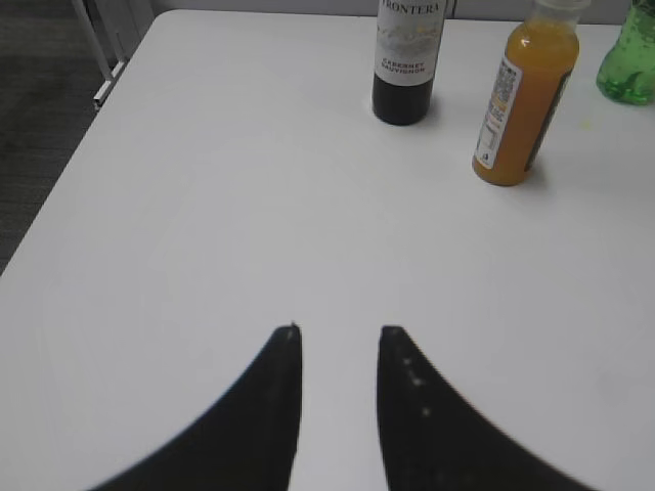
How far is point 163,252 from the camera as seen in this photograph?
1.425 ft

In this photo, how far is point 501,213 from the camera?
0.45m

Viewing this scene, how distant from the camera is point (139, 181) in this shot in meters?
0.49

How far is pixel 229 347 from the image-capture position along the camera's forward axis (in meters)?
0.37

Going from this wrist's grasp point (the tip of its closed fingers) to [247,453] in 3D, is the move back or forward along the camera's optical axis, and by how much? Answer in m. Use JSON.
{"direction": "back", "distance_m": 0.051}

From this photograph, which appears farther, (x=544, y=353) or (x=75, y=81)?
(x=75, y=81)

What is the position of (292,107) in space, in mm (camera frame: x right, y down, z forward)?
(-42, -137, 560)

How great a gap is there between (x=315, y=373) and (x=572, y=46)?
11.96 inches

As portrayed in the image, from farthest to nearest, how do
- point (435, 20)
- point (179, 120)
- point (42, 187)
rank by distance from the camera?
point (42, 187), point (179, 120), point (435, 20)

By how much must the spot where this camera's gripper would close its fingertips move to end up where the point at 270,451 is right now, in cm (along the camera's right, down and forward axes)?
(-1.1, 0.0, -4.5)

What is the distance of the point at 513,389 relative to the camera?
1.132 ft

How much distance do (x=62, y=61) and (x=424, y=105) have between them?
6.166ft

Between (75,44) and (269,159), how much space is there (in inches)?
75.39

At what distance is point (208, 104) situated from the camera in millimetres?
570

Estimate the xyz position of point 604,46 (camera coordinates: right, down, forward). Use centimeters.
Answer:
(32.9, -22.1, 60.8)

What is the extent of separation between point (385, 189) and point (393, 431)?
1.263 ft

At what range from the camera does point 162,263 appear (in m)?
0.43

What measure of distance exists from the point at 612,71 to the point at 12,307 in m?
0.61

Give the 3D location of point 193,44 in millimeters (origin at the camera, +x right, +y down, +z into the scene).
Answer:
(-176, -241, 655)

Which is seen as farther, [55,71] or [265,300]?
[55,71]

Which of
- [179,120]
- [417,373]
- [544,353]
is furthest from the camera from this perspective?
[179,120]

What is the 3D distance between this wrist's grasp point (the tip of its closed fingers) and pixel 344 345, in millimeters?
257

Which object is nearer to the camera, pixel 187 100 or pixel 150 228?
pixel 150 228

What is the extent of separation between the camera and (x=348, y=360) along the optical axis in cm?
36.3

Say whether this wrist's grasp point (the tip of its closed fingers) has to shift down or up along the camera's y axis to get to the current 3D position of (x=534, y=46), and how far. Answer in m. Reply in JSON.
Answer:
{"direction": "up", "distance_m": 0.169}

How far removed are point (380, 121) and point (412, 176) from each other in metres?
0.09

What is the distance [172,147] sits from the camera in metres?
0.52
